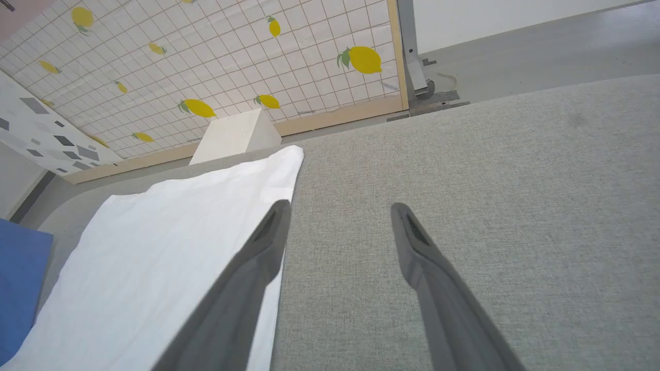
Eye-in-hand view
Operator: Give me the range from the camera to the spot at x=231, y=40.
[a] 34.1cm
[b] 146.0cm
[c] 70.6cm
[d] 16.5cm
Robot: c
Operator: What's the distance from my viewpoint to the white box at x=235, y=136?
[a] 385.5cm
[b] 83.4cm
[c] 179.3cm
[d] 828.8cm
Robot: b
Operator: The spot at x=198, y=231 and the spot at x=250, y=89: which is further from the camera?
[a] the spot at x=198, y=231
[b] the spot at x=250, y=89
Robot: b
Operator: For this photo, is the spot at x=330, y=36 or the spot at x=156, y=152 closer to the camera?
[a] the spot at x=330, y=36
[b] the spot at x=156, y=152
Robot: a
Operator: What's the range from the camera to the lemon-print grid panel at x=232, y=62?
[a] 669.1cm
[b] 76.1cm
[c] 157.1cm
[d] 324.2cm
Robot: b
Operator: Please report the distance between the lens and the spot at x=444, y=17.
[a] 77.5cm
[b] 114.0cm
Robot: a
